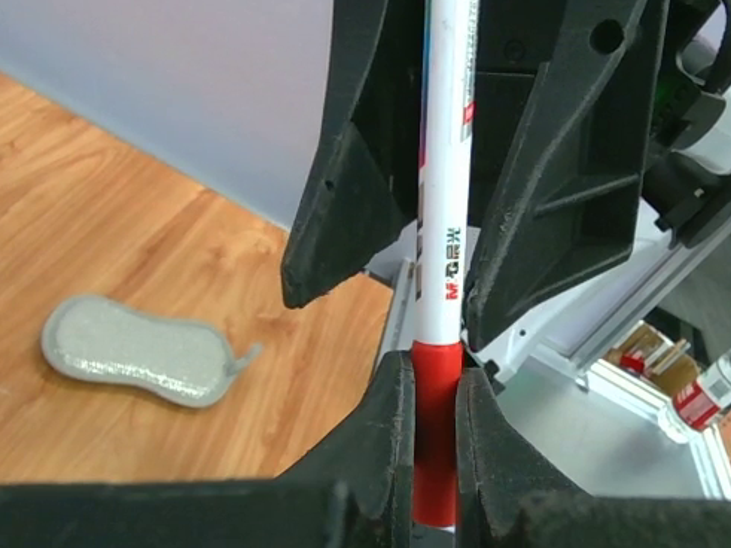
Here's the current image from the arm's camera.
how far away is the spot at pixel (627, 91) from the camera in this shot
16.8cm.
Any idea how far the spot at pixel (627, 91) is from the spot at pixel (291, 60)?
66.2cm.
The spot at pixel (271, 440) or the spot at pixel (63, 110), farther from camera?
The spot at pixel (63, 110).
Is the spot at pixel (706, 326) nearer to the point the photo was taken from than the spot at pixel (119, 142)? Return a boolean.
False
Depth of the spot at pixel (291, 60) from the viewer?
77.9cm.
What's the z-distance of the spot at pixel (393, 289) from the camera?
84.1cm.
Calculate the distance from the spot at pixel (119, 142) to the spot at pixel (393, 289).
36.8cm.
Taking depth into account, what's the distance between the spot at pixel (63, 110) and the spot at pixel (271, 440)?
46.4cm.
